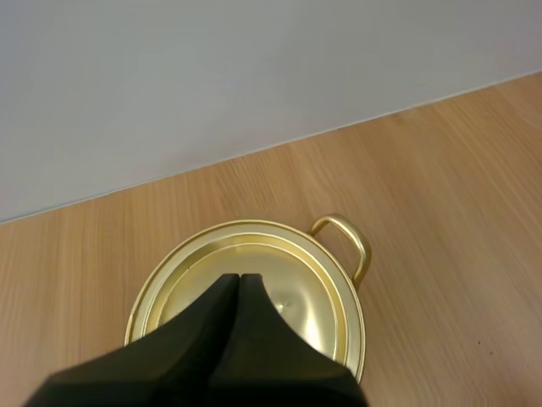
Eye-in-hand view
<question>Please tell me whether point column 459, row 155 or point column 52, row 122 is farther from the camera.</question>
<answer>point column 459, row 155</answer>
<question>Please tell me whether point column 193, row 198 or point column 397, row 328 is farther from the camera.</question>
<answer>point column 193, row 198</answer>
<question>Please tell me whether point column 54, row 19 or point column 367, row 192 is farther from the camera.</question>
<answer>point column 367, row 192</answer>
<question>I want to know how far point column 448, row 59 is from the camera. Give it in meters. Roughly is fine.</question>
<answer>~0.35 m</answer>
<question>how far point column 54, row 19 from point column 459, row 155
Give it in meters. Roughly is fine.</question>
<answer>~0.38 m</answer>
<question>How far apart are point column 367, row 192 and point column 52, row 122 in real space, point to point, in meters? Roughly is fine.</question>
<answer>~0.31 m</answer>
